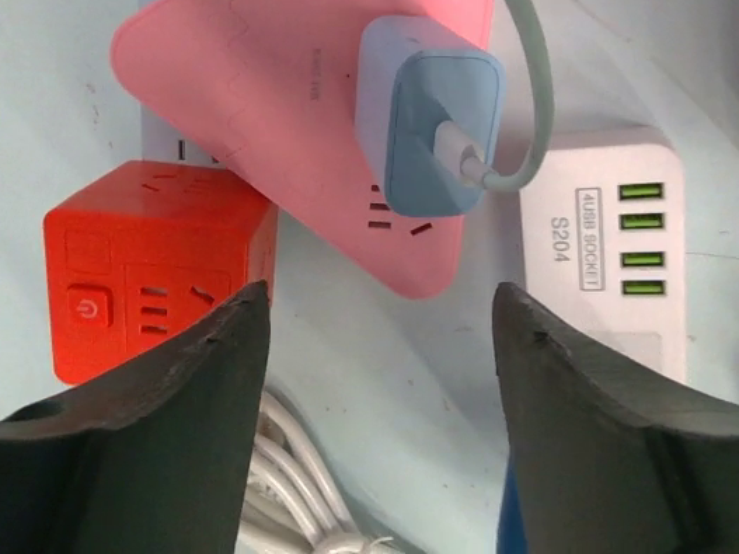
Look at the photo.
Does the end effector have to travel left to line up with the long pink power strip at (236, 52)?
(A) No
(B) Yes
(B) Yes
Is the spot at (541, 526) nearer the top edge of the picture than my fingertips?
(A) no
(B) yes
(A) no
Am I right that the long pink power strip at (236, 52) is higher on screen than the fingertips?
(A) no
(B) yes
(B) yes
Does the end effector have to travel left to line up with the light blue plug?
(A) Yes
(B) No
(B) No
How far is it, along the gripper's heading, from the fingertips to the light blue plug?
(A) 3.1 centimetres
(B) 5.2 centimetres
(A) 3.1 centimetres
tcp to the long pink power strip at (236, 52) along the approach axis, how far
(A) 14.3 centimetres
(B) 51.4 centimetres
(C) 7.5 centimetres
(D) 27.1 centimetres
(C) 7.5 centimetres
